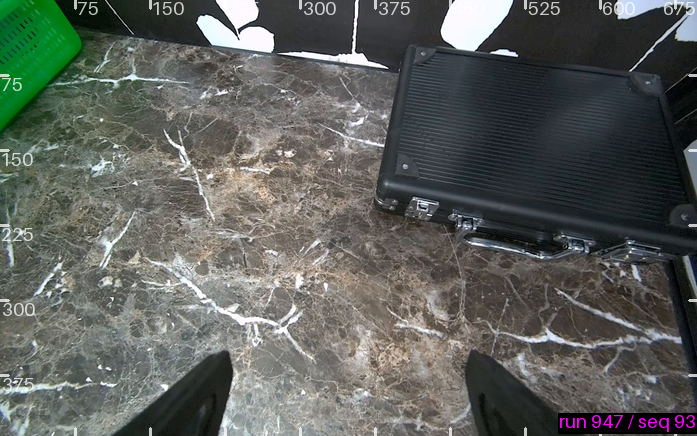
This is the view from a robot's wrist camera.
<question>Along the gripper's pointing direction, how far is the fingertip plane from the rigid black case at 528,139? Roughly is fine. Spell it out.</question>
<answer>twenty-one centimetres</answer>
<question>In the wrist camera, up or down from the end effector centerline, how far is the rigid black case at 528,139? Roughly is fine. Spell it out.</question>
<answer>up: five centimetres</answer>
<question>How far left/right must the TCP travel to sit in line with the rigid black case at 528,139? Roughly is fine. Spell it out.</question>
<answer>right: nineteen centimetres</answer>
